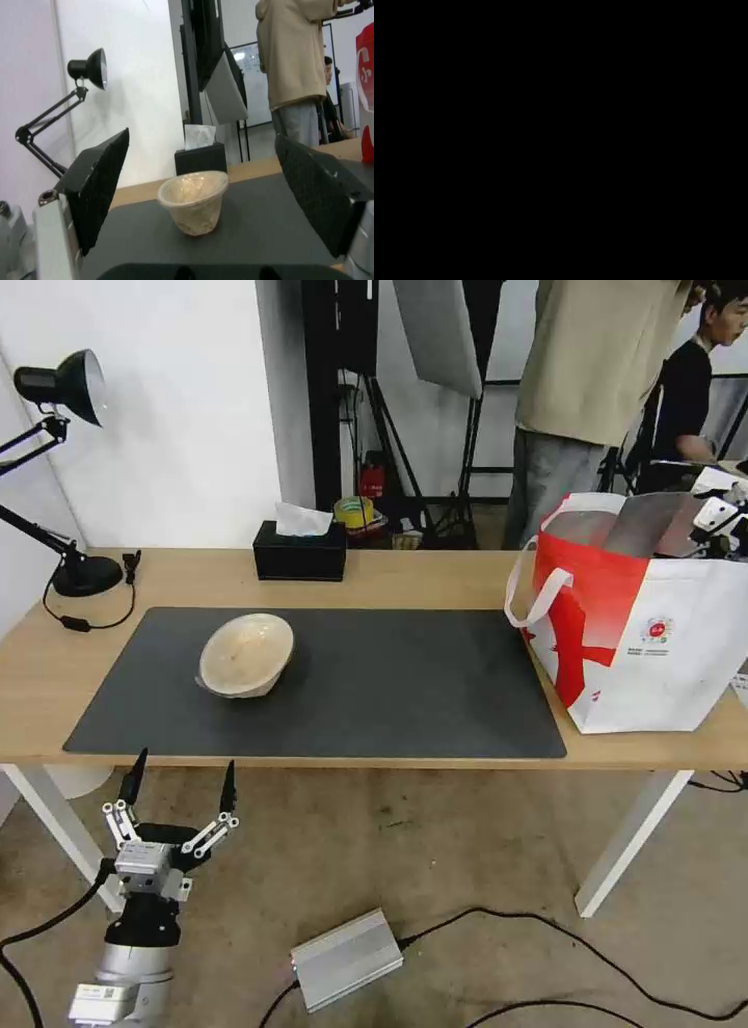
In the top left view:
Operator: From this vantage point, how far off is the bowl at (x=193, y=202) in m?
Robot: 0.312
Operator: Distance of the surface at (x=248, y=50) relative to the bowl at (x=193, y=202) in m?
Robot: 2.868
Operator: What's the camera depth reading for the surface at (x=145, y=215) in m?
Robot: 0.519
Operator: how far between the surface at (x=79, y=38) and the surface at (x=311, y=44)
Report lengths in m.
Robot: 1.330
Operator: What's the camera depth reading for the surface at (x=311, y=44) in m?
Robot: 1.175
Operator: Which is nearest the camera out of the surface at (x=79, y=38) and the surface at (x=230, y=155)?
Robot: surface at (x=79, y=38)
Operator: Depth estimate for the surface at (x=248, y=50), please. Report lengths in m.
Robot: 2.802
Operator: Determine whether the surface at (x=206, y=161) is positioned at a distance of less than 0.31 meters from the camera. True or false?
Robot: False.
